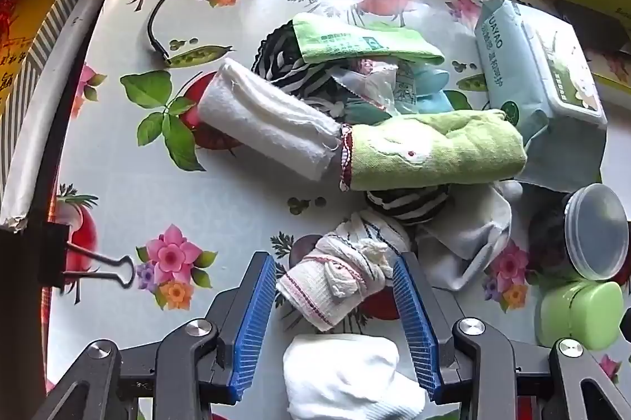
**From the binder clip seen at (94,269), how far is the balled white sock seen at (350,386)?**
0.192 metres

**Determine whether the green labelled cloth or the green towel seen at (434,149) is closer to the camera.**
The green towel.

**Does the rolled white towel seen at (267,119) measure wider than 0.1 metres across? Reply YES or NO.**
NO

**Could you estimate how far the binder clip is from the camera?**
Around 0.198 metres.

